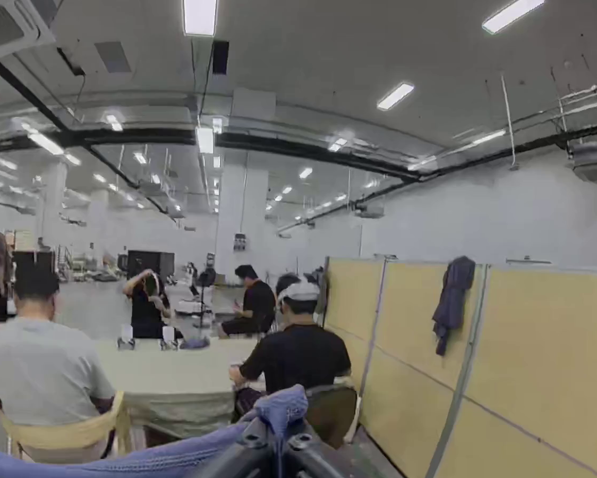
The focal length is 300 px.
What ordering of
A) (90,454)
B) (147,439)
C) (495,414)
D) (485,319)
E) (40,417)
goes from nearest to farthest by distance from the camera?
(40,417)
(90,454)
(495,414)
(485,319)
(147,439)

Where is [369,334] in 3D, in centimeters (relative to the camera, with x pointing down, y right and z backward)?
(72.0, 55.4, -220.7)

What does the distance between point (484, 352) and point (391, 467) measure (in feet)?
3.760

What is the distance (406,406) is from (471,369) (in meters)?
0.604

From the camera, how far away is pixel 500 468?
85.4 centimetres

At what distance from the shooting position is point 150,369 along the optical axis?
1917 mm

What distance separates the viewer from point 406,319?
5.929 ft

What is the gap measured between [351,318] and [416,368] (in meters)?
0.939

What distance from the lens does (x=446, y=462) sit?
3.828 feet

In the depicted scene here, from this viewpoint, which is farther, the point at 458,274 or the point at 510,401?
the point at 458,274

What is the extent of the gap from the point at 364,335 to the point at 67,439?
2067 mm

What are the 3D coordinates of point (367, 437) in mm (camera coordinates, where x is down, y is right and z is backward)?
(1517, 563, -1959)

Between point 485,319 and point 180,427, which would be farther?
point 180,427

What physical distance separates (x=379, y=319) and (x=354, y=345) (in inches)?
17.39

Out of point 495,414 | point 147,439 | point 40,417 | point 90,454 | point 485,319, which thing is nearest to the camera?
point 40,417

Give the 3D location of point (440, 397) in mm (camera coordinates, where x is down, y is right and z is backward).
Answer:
(821, 784, -1361)

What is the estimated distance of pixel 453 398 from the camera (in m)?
1.276

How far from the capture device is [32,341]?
72.9 centimetres

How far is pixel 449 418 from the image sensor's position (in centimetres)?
125.6

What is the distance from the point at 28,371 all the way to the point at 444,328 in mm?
1842

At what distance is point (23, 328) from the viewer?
2.410 feet

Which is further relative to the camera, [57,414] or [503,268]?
[503,268]

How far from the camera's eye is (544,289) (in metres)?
0.930
